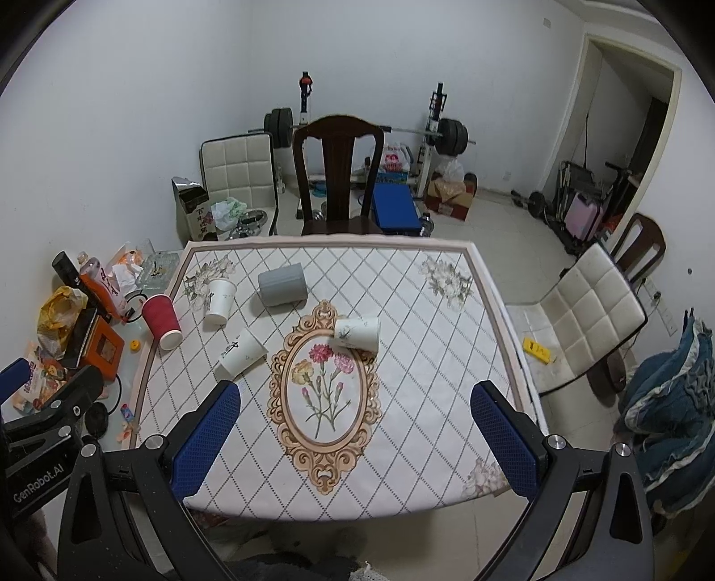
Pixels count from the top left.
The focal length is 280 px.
**Tell me the distance from the camera to the point at (278, 309). Answer in a sentence.**
The distance between the lens and the point at (278, 309) is 61.8cm.

**How much distance separates the camera from the point at (238, 250)? Answer in a sentence.**
The estimated depth of the point at (238, 250) from the camera is 73.2cm.

**please estimate depth for the point at (540, 240)
Answer in a sentence.**
The point at (540, 240) lies at roughly 215.7cm from the camera.

